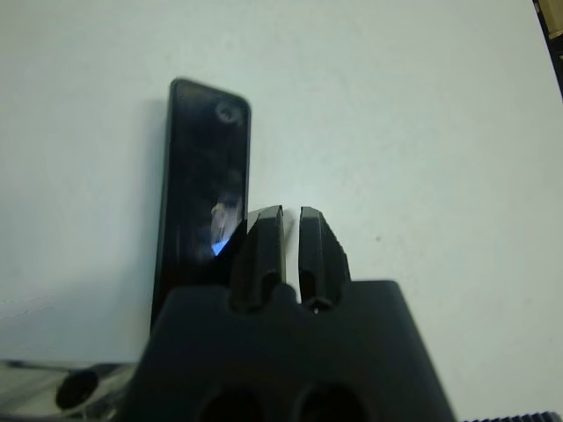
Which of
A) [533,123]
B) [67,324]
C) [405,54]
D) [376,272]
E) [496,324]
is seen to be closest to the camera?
[67,324]

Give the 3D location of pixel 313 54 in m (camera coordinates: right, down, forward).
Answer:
(0.011, -0.086, 0.131)

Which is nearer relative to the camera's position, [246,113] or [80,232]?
[80,232]

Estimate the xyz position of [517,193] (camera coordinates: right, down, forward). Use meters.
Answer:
(0.201, -0.028, 0.228)

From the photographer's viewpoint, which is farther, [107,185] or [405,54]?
[405,54]

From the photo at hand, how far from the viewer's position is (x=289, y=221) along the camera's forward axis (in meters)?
0.12

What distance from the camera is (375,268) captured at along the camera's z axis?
0.468 ft

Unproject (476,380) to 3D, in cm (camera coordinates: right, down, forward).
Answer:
(13.1, 10.9, 18.1)

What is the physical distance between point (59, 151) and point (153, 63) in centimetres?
4.5

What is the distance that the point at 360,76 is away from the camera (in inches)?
5.74

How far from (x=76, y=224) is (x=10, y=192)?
0.02m

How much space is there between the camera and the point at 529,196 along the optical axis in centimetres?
24.0

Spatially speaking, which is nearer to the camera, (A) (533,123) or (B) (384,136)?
(B) (384,136)

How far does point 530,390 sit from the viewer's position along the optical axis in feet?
0.72

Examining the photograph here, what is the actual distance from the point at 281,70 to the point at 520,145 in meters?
0.25

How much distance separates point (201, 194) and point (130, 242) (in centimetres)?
2.9

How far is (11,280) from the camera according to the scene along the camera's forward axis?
0.244 feet

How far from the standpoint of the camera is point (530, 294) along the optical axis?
22.9cm

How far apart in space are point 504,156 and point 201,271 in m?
0.26

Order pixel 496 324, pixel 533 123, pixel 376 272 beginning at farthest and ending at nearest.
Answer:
pixel 533 123, pixel 496 324, pixel 376 272

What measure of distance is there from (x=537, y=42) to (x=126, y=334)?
1.514ft

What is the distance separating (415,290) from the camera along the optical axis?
0.16 m

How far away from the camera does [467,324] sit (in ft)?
0.59
